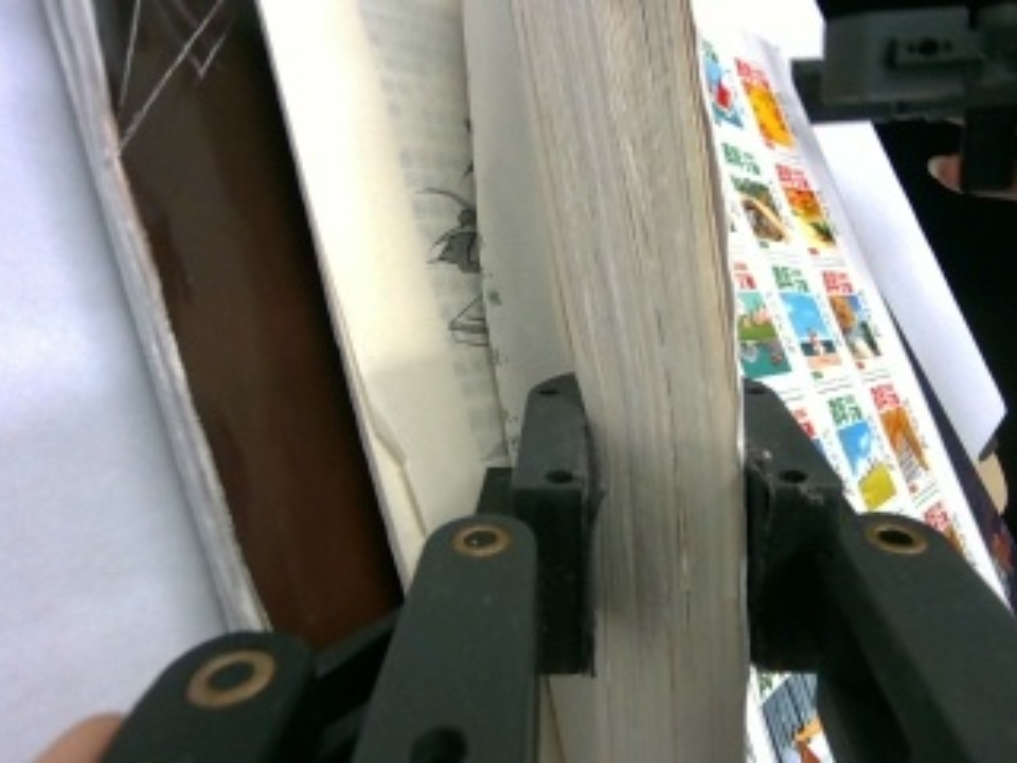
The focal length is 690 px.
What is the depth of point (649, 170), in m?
0.087
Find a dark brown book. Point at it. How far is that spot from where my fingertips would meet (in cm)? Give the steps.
Where the fingertips would meet: pixel (647, 427), depth: about 11.4 cm
Dark brown book: pixel (236, 319), depth: about 10.8 cm
Forward = object depth - fingertip depth = 10.8 - 11.4 = -0.6 cm
Right of the fingertips: about -6.5 cm
Down from the fingertips: about -1.7 cm
Total distance = sqrt(forward^2 + right^2 + down^2) = sqrt((-0.6)^2 + (-6.5)^2 + (-1.7)^2) = 6.7 cm
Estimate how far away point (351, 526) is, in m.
0.111
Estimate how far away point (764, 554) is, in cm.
7.9
